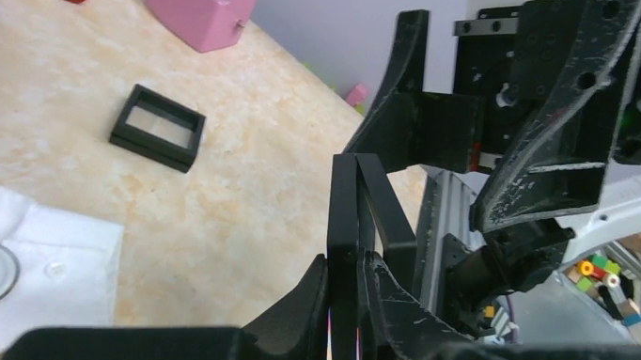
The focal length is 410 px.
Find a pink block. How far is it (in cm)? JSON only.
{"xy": [202, 11], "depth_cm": 48.9}
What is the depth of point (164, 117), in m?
0.40
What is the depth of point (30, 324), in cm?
22.1
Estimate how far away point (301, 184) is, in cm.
47.4
